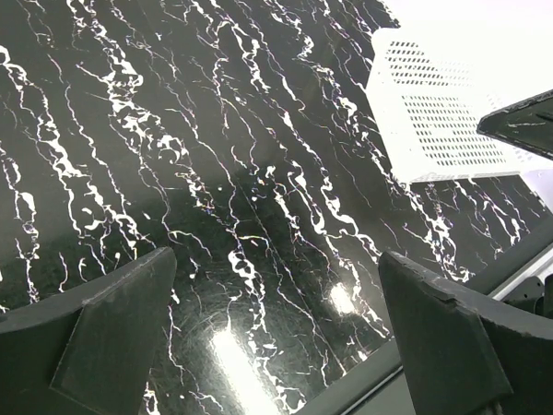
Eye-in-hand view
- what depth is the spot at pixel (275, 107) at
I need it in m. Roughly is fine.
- It's about 0.58m away.
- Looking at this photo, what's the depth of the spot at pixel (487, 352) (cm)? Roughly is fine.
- Its depth is about 7cm.
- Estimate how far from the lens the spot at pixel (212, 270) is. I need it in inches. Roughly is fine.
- The depth is 18in.
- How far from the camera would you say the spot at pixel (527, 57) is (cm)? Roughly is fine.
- I'd estimate 65cm.
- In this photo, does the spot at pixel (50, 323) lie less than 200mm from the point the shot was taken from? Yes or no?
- yes
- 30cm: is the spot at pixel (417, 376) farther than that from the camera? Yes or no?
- no
